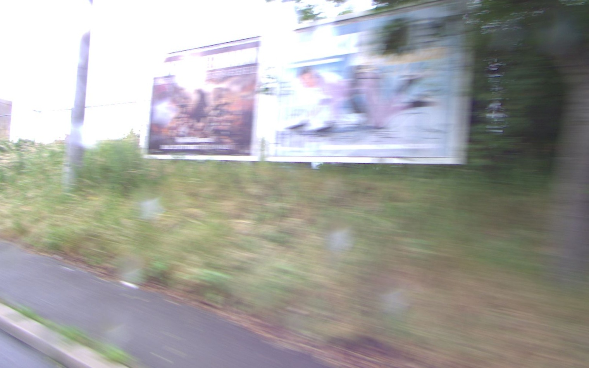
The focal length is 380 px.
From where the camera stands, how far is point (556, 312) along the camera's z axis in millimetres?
3527

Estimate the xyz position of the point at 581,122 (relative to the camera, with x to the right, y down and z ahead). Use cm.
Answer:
(305, -62, 437)

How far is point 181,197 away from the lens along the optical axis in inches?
284

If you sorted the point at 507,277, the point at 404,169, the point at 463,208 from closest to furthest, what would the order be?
the point at 507,277 → the point at 463,208 → the point at 404,169

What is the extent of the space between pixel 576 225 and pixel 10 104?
2560 inches

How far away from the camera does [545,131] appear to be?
677 cm

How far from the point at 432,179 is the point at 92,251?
574 cm

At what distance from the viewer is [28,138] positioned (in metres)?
13.5

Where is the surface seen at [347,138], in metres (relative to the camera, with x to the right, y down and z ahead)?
(1.02, -0.86, 7.62)

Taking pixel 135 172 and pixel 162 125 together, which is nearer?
pixel 135 172

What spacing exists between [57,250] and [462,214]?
6.61 metres

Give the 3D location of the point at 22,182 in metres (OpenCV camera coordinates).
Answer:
(-6.64, -0.05, 8.86)

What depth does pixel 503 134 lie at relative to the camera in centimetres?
679

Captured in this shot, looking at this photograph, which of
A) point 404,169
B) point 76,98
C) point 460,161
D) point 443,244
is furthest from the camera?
point 76,98

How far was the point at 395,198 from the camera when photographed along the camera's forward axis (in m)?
5.94

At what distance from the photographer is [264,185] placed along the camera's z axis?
758 centimetres

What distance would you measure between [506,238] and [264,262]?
328 cm

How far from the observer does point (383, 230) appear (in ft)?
17.0

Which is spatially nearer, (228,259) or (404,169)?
(228,259)

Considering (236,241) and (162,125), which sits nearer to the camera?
(236,241)

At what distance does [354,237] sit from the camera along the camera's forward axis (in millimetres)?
5641

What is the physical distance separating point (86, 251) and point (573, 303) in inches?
257

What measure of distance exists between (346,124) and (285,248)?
3.00 metres
